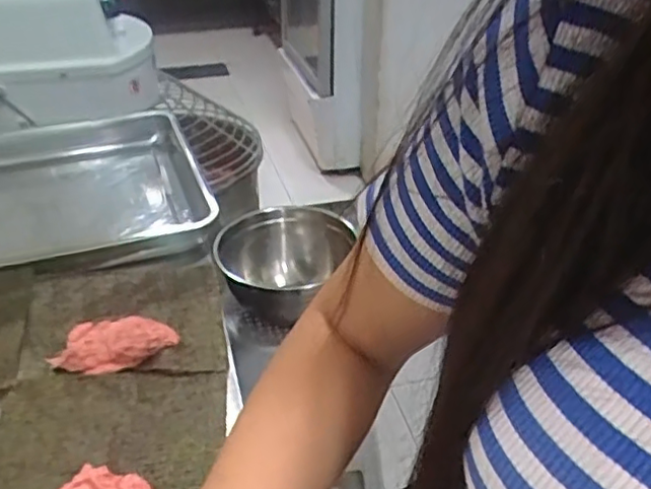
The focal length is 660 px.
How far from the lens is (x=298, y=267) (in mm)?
1297

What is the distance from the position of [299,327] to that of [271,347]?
82.5cm

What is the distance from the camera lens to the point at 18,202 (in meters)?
1.05

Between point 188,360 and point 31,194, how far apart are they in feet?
1.81

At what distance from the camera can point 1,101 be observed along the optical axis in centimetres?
116.8

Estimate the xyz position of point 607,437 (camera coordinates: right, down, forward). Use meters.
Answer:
(0.073, 0.050, 0.170)

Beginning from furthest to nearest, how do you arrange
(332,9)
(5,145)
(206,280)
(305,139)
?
(305,139), (332,9), (5,145), (206,280)

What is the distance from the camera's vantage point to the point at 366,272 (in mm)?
313

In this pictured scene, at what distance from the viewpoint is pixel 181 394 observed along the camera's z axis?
2.030 ft

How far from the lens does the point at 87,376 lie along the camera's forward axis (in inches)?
24.67

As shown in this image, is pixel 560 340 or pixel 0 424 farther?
pixel 0 424

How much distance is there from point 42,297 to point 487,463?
2.071ft

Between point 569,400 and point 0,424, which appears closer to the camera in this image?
point 569,400

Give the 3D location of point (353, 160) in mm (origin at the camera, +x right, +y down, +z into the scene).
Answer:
(98, -294, 2320)

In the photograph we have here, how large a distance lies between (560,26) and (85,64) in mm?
1107

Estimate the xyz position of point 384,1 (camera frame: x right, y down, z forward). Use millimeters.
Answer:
(175, -715, 1942)

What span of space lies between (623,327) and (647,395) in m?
0.02

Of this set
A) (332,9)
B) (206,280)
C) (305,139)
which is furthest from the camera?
(305,139)

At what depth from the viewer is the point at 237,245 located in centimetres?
128.3

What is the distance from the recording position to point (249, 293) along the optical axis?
1212 millimetres

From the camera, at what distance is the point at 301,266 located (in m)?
1.30

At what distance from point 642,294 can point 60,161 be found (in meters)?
0.98
